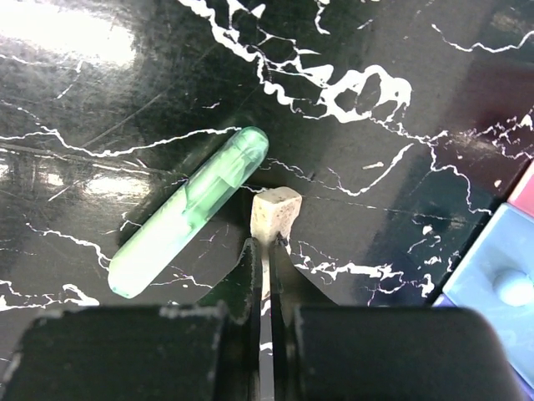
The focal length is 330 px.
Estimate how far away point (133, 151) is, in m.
0.126
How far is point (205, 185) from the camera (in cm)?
12.2
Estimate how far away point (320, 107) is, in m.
0.138
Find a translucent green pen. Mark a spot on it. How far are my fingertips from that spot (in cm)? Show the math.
Where the fingertips would meet: at (266, 246), depth: about 14.9 cm
Translucent green pen: at (177, 221), depth: about 12.4 cm
Ahead = object depth - fingertip depth = 12.4 - 14.9 = -2.5 cm
Right of the fingertips: about -3.3 cm
Down from the fingertips: about -1.3 cm
Straight-line distance = sqrt(ahead^2 + right^2 + down^2) = sqrt((-2.5)^2 + (-3.3)^2 + (-1.3)^2) = 4.3 cm
